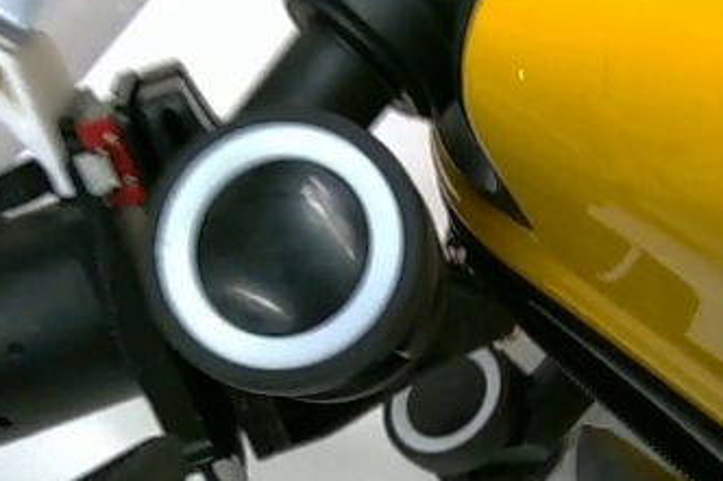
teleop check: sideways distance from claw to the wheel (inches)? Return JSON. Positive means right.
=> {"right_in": -0.7}
